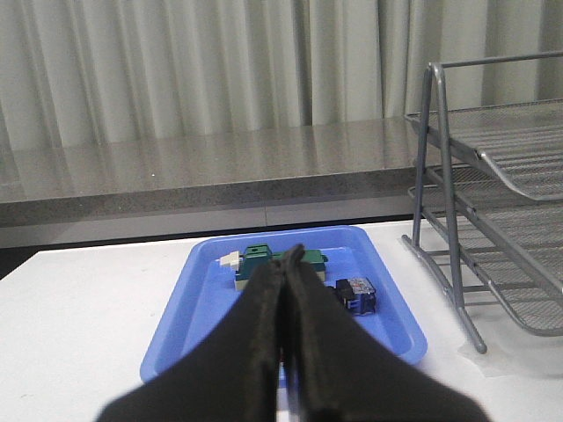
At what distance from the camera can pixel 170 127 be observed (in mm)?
1295

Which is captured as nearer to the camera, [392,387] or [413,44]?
[392,387]

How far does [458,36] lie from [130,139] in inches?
39.16

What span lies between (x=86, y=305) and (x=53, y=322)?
0.043 m

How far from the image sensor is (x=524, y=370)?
1.262 feet

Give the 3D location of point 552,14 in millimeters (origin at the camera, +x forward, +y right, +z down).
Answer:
(1178, 733, -481)

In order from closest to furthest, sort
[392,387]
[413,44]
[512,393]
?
[392,387] < [512,393] < [413,44]

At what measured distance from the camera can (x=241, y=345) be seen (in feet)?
0.251

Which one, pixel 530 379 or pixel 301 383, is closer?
pixel 301 383

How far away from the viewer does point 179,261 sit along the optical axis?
67.6cm

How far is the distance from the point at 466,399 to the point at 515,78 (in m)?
1.389

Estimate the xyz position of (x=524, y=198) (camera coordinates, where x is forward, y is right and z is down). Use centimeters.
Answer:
(35.4, 19.7, 0.6)

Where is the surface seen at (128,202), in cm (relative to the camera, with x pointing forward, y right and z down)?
(75.0, -26.5, 1.9)

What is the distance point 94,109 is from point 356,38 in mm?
792

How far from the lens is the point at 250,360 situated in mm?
71

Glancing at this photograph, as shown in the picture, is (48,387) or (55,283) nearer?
(48,387)

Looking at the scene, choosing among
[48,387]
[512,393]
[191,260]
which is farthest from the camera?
[191,260]

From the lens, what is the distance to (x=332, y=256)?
63.6cm

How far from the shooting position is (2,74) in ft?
4.002

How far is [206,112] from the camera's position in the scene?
49.50 inches

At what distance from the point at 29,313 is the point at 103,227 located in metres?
0.222

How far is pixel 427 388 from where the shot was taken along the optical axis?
0.064m

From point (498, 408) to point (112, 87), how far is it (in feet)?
4.010
